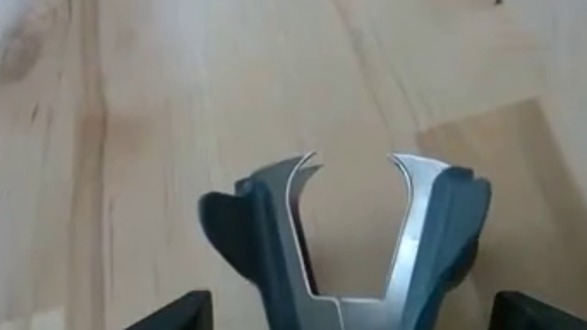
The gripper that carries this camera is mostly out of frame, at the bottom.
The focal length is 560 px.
Input: From where the fingers are now, what move reaches the dark grey staple remover @ x=345, y=305? Give all three directions. I need it in inches.
Output: left by 0.2 inches, up by 0.6 inches and back by 0.7 inches
